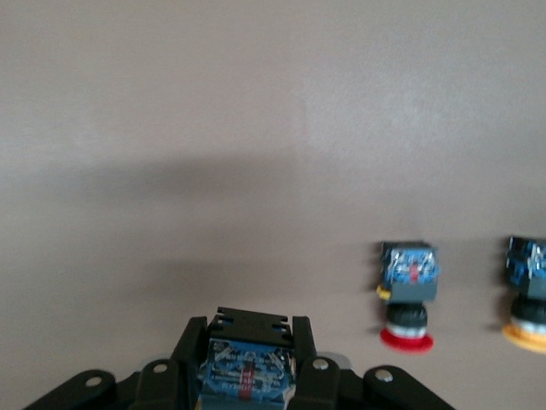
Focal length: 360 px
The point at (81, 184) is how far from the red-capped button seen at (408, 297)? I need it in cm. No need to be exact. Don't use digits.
Twenty-six centimetres

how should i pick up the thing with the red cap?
grip it gently by its boxy body and avoid pressing on the cap.

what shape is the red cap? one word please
round

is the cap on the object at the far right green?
no, it's yellow-orange

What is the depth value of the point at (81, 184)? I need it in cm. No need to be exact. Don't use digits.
Twenty-eight centimetres

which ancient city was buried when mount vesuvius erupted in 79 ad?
pompeii was buried by the eruption, along with nearby towns like herculaneum.

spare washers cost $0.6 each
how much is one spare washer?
one spare washer costs $0.6.

